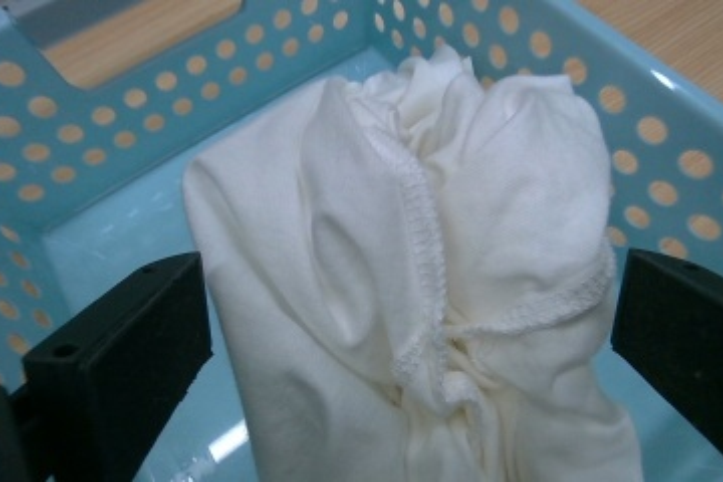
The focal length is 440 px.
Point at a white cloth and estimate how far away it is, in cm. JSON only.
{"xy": [396, 205], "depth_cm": 9.2}
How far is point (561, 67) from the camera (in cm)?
14.3
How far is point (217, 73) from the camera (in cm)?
20.2
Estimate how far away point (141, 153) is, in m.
0.21
